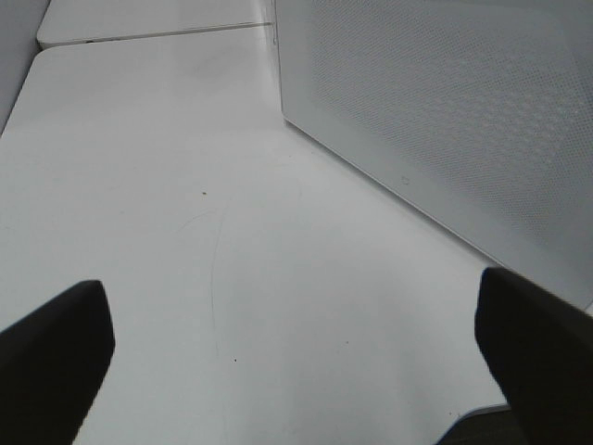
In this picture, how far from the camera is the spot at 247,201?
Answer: 18.2 in
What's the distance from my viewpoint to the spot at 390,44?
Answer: 13.6 in
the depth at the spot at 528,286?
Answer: 4.2 in
